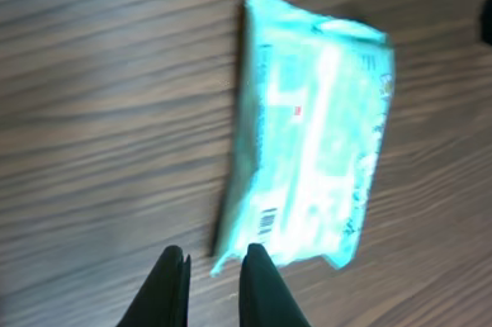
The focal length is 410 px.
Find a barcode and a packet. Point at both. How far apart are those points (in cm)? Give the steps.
Barcode: at (269, 214), depth ≈ 19.2 cm
Packet: at (317, 76), depth ≈ 18.4 cm
Difference across the image ≈ 6.7 cm
Depth difference = 19.2 − 18.4 = 0.8 cm
Distance = √(difference across the image² + depth difference²) = √(6.7² + 0.8²) = 6.7 cm
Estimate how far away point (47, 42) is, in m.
0.166
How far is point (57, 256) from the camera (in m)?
0.181
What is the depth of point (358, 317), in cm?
25.1
